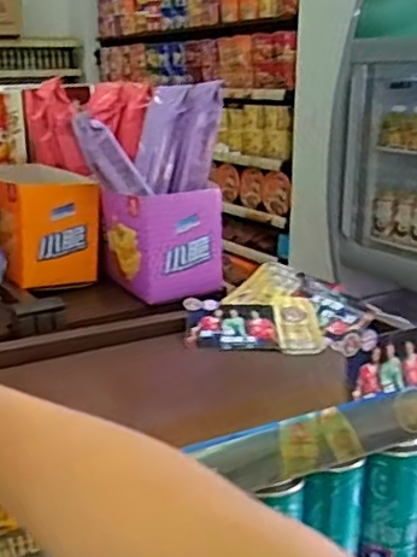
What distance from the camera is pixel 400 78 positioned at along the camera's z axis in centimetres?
203.9

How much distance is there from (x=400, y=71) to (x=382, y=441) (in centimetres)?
169.8

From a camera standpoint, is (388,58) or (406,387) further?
(388,58)

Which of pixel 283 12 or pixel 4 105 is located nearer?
pixel 4 105

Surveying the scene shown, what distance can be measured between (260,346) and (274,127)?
7.755ft

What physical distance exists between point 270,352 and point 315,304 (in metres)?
0.10

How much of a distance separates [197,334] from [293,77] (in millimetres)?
2230

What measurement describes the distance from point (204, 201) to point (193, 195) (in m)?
0.01

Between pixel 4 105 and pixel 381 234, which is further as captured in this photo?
pixel 381 234

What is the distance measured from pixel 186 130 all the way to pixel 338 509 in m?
0.42

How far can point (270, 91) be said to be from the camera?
2868mm

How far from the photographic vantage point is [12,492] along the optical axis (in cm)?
32.9

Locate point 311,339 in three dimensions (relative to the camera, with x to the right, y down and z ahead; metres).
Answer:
(0.093, 0.056, 0.643)

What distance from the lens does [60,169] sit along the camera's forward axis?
82.6cm

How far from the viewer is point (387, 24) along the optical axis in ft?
6.92

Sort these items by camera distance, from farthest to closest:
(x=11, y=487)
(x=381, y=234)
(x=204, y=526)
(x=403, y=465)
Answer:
(x=381, y=234)
(x=403, y=465)
(x=11, y=487)
(x=204, y=526)

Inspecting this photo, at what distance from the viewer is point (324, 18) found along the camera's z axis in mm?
2467

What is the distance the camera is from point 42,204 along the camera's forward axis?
2.355 feet

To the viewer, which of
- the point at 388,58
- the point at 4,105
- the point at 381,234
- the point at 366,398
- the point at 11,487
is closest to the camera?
the point at 11,487

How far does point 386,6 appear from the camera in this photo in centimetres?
212.0

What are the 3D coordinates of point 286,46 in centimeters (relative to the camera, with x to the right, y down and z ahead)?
(29.3, -88.5, 269.6)

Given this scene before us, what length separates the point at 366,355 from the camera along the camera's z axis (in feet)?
1.74

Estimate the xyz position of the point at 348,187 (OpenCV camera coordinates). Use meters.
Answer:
(0.437, -0.285, 2.225)
